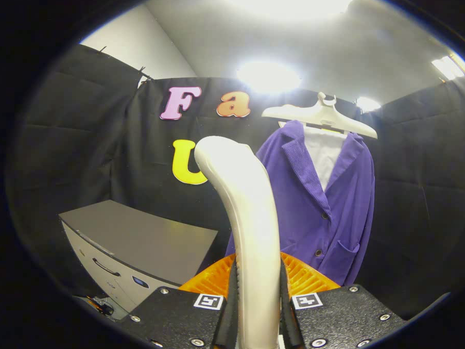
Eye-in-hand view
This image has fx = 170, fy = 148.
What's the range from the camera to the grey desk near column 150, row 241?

406 mm

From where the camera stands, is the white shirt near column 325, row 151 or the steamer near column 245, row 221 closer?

The steamer

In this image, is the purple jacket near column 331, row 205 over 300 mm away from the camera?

Yes

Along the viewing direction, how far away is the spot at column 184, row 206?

1011 mm

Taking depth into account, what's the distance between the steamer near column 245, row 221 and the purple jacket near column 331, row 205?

369 mm

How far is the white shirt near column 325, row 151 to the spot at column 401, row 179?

610 mm

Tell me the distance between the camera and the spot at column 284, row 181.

417 mm

